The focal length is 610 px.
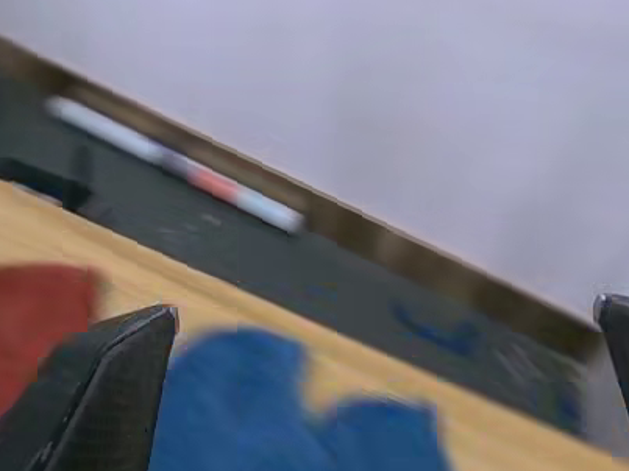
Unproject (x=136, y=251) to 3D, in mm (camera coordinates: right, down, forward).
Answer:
(-85, 8, 294)

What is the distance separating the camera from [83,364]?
7.5 cm

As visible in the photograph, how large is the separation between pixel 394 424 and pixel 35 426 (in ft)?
0.663

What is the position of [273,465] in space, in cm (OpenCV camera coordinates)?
(-1.5, 8.7, 22.7)

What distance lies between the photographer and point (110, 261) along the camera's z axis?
11.27 inches

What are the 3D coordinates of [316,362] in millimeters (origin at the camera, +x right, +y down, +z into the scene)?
(1, 56, 265)

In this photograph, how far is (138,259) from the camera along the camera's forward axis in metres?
0.289

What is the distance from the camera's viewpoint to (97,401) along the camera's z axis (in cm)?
7.2

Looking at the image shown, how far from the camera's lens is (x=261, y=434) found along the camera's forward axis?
0.768ft

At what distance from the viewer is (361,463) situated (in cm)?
23.4

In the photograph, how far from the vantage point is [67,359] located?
7.6cm

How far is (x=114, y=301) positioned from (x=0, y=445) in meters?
0.215

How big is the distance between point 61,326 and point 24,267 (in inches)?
1.46

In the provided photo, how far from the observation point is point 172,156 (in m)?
1.268

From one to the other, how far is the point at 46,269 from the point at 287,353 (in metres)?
0.115

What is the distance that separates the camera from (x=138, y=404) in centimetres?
8.4
